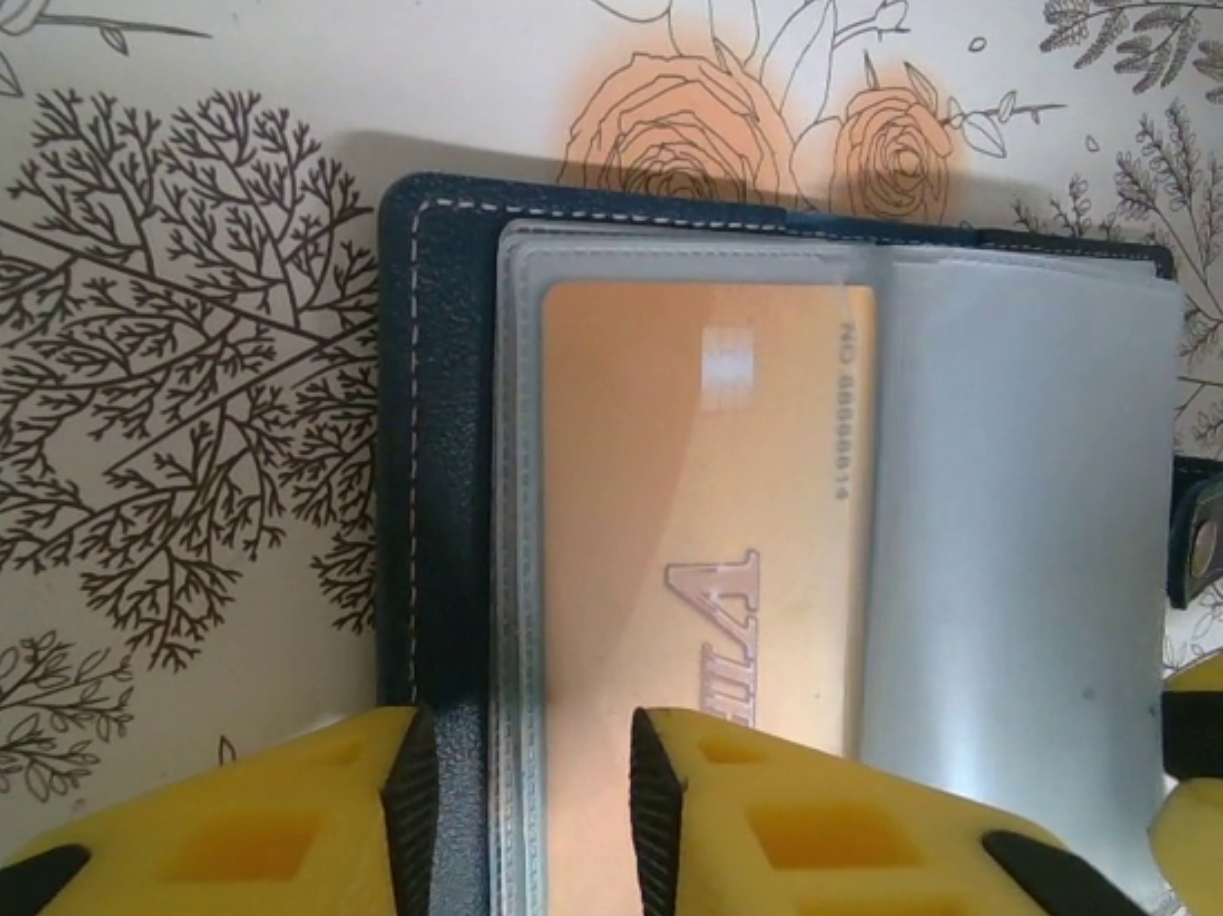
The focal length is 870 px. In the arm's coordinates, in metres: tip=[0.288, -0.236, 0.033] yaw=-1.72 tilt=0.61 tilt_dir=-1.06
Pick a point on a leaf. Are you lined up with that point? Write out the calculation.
Leaf: at (711, 10)
Going straight down, the gripper lands at: (501, 720)
Gap right in the picture ≈ 0.037 m
Gap up in the picture ≈ 0.088 m
Picture right, in the arm's axes = (cos(yaw), sin(yaw)) = (cos(-1.72), sin(-1.72)) = (-0.149, -0.989)
Picture up, in the arm's axes = (-sin(yaw), cos(yaw)) = (0.989, -0.149)
Move = gap right · picture right + gap up · picture up = 0.037 · (-0.149, -0.989) + 0.088 · (0.989, -0.149) = (0.082, -0.050) m
Target = tip + move = (0.288, -0.236) + (0.082, -0.050) = (0.370, -0.286) m
Length of the move = √(0.082² + (-0.050)²) = 0.096 m
Lined up (within 0.02 m)? 0.096 ≥ 0.02, so no
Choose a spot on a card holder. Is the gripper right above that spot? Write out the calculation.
Card holder: at (729, 540)
Going straight down, the gripper lands at: (501, 720)
Gap right in the picture ≈ 0.033 m
Gap up in the picture ≈ 0.018 m
Picture right, in the arm's axes = (cos(yaw), sin(yaw)) = (cos(-1.72), sin(-1.72)) = (-0.149, -0.989)
Picture up, in the arm's axes = (-sin(yaw), cos(yaw)) = (0.989, -0.149)
Move = gap right · picture right + gap up · picture up = 0.033 · (-0.149, -0.989) + 0.018 · (0.989, -0.149) = (0.013, -0.035) m
Target = tip + move = (0.288, -0.236) + (0.013, -0.035) = (0.301, -0.271) m
Length of the move = √(0.013² + (-0.035)²) = 0.037 m
Lined up (within 0.02 m)? 0.037 ≥ 0.02, so no
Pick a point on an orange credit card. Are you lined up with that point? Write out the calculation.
Orange credit card: at (705, 404)
Going straight down, the gripper lands at: (501, 720)
Gap right in the picture ≈ 0.028 m
Gap up in the picture ≈ 0.036 m
Picture right, in the arm's axes = (cos(yaw), sin(yaw)) = (cos(-1.72), sin(-1.72)) = (-0.149, -0.989)
Picture up, in the arm's axes = (-sin(yaw), cos(yaw)) = (0.989, -0.149)
Move = gap right · picture right + gap up · picture up = 0.028 · (-0.149, -0.989) + 0.036 · (0.989, -0.149) = (0.031, -0.033) m
Target = tip + move = (0.288, -0.236) + (0.031, -0.033) = (0.319, -0.269) m
Length of the move = √(0.031² + (-0.033)²) = 0.045 m
Lined up (within 0.02 m)? 0.045 ≥ 0.02, so no
